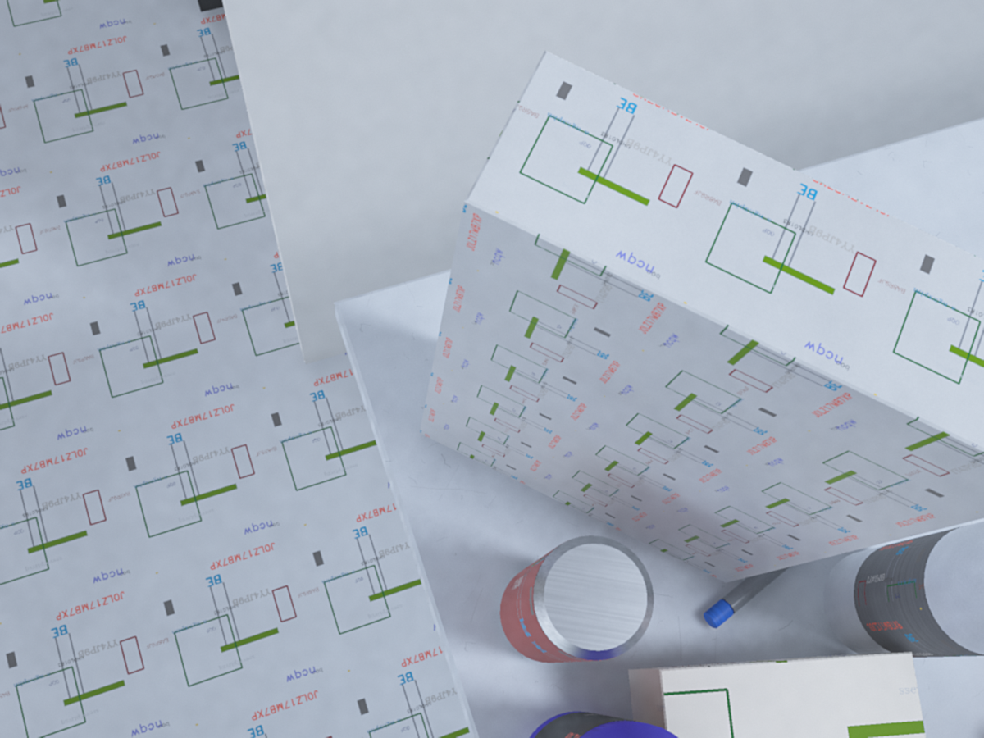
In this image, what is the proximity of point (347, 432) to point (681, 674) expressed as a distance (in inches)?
32.92

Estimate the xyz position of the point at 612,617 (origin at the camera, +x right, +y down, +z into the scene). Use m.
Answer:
(0.052, 0.106, 0.450)

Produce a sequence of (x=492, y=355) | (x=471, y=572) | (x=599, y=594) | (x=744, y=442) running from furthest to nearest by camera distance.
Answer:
1. (x=471, y=572)
2. (x=599, y=594)
3. (x=492, y=355)
4. (x=744, y=442)

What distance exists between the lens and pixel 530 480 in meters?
0.58

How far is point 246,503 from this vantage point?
4.147ft

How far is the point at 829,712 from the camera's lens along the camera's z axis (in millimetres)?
515

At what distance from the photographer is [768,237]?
1.017 feet

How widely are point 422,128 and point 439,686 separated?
688mm

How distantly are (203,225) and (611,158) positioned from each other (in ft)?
3.69

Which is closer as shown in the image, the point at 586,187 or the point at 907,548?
the point at 586,187

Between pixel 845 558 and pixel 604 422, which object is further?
pixel 845 558

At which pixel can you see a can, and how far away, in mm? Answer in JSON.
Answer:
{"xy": [578, 603], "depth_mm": 450}

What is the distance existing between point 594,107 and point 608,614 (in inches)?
8.99

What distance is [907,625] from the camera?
511 millimetres

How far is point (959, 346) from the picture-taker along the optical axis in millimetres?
307

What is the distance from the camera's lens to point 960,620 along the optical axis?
46.5cm

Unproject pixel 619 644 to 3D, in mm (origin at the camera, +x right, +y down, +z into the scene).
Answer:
(54, 117, 447)

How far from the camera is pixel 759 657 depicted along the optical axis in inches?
23.07
